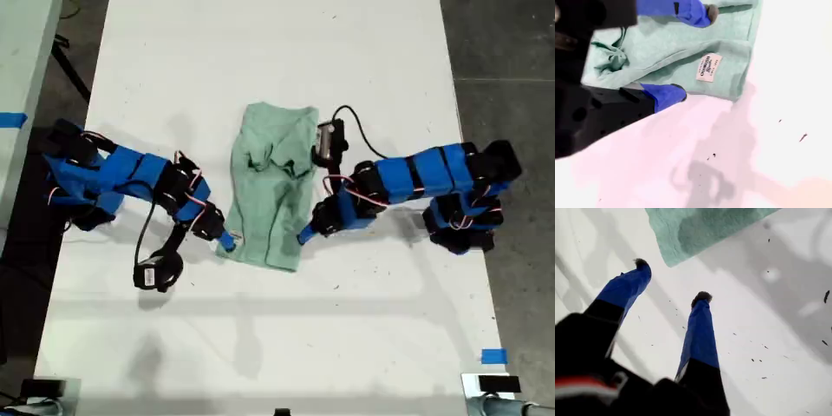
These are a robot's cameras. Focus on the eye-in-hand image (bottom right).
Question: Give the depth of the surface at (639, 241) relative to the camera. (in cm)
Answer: Around 24.5 centimeters.

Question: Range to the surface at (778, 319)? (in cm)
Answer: 20.2 centimeters from the camera.

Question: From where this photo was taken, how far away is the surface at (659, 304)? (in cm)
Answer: Maybe 28.4 centimeters.

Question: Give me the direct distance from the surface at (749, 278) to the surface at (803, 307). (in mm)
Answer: 53 millimeters or so.

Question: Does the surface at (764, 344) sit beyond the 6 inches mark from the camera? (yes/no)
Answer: yes

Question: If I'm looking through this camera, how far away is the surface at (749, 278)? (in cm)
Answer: The camera is 19.7 centimeters from the surface at (749, 278).

